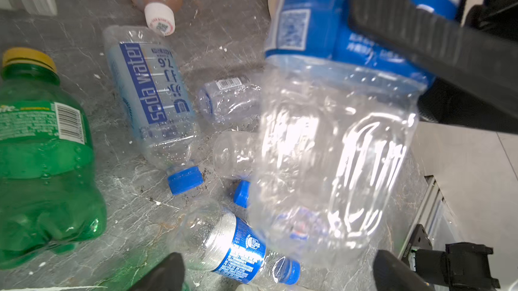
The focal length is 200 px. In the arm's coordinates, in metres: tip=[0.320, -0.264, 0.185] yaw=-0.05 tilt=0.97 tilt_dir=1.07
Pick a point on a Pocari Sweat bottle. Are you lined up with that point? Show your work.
Pocari Sweat bottle: pixel (219, 246)
Where the gripper would land if it went straight down: (211, 251)
Gap right in the image ~ 0.007 m
Gap up in the image ~ 0.003 m
Image right, in the arm's axes = (cos(yaw), sin(yaw)) = (cos(-0.05), sin(-0.05)) = (0.999, -0.050)
Image up, in the arm's axes = (-sin(yaw), cos(yaw)) = (0.050, 0.999)
Move = gap right * image right + gap up * image up = 0.007 * (0.999, -0.050) + 0.003 * (0.050, 0.999) = (0.007, 0.003) m
Goal = tip + move = (0.320, -0.264) + (0.007, 0.003) = (0.327, -0.261) m
Length of the move = sqrt(0.007**2 + 0.003**2) = 0.008 m
Lined up (within 0.02 m)? 0.008 < 0.02, so yes
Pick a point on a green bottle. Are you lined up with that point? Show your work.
Green bottle: pixel (49, 209)
Where the gripper would land if it went straight down: (211, 251)
Gap right in the image ~ -0.110 m
Gap up in the image ~ 0.028 m
Image right, in the arm's axes = (cos(yaw), sin(yaw)) = (cos(-0.05), sin(-0.05)) = (0.999, -0.050)
Image up, in the arm's axes = (-sin(yaw), cos(yaw)) = (0.050, 0.999)
Move = gap right * image right + gap up * image up = -0.110 * (0.999, -0.050) + 0.028 * (0.050, 0.999) = (-0.108, 0.033) m
Goal = tip + move = (0.320, -0.264) + (-0.108, 0.033) = (0.212, -0.231) m
Length of the move = sqrt((-0.108)**2 + 0.033**2) = 0.113 m
Lined up (within 0.02 m)? 0.113 >= 0.02, so no
